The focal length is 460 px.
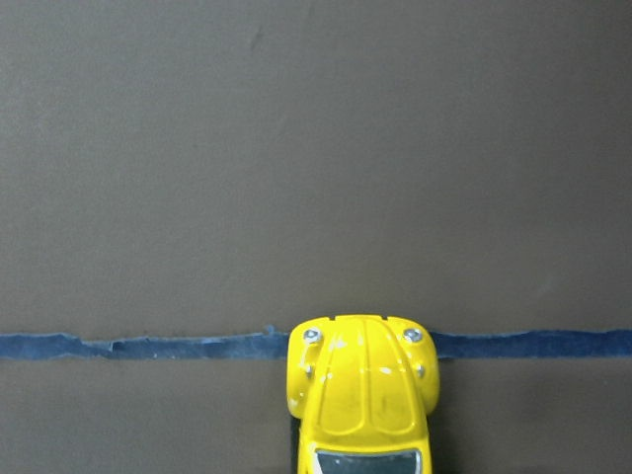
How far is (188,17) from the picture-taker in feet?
0.527

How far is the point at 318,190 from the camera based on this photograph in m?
0.161

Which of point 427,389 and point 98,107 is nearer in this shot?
point 427,389

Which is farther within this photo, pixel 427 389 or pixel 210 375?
pixel 210 375

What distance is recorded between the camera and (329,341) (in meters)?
0.141

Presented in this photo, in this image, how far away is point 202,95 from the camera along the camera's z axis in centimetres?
16.1

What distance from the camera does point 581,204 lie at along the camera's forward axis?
162 mm

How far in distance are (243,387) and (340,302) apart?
0.148 feet

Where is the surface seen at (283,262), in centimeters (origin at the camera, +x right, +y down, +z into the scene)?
(-1.1, 0.8, 16.1)

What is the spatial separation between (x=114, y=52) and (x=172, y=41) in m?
0.021

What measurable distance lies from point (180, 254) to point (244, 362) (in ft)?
0.145

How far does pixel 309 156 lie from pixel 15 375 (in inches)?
5.07

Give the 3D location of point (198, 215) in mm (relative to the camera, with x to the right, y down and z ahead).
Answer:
(-41, -8, 161)

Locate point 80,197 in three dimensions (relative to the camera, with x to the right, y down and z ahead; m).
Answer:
(-0.082, -0.015, 0.160)

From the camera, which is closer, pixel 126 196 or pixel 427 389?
pixel 427 389

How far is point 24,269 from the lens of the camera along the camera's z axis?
0.160m

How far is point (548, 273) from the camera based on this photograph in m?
0.162

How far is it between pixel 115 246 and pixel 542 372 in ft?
0.514

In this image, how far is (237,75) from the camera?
0.161 meters

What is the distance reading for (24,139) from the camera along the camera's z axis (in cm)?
16.0

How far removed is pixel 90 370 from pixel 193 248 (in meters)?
0.056
